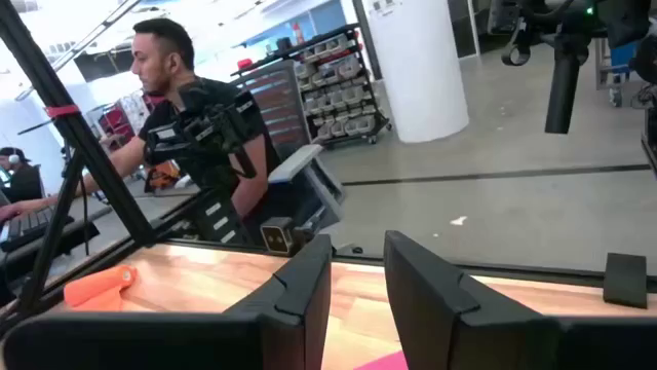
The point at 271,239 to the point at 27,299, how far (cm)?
48.1 cm.

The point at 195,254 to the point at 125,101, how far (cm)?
487.9 cm.

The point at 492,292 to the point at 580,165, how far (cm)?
228.5 cm.

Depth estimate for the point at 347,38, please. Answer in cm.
330.8 cm.

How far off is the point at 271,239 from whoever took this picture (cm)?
48.8 cm.

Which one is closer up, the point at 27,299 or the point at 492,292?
The point at 492,292.

